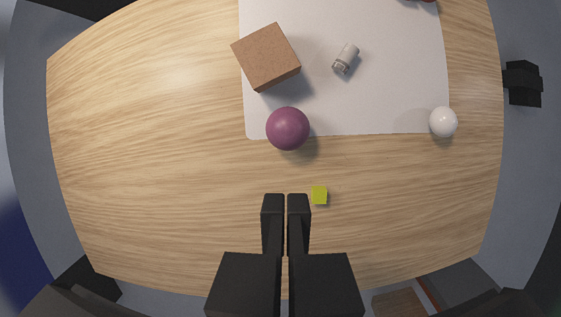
Prompt: What is the true 3D distance from pixel (392, 310) to the battery seen at (345, 58)?
Response: 185.5 cm.

Prompt: Along the viewing direction, how far away is the ball seen at (287, 128)?
Response: 28.5 cm.

Prompt: camera distance: pixel (450, 299) less than the box seen at (266, 57)?
Response: No.

Prompt: What's the range from the camera to the battery seen at (345, 58)?
Response: 29.8 cm.

Prompt: What is the depth value of pixel (96, 163)?
Response: 38.0 cm.

Prompt: Could you tell me how far apart the ball seen at (287, 128) and the box seen at (266, 57) really are?
Response: 10.3 cm.

Prompt: Say how far pixel (96, 163) is from the block seen at (318, 194).
Response: 50.6 cm.

Prompt: Please give distance of pixel (294, 185) from pixel (255, 3).
Response: 33.2 cm.

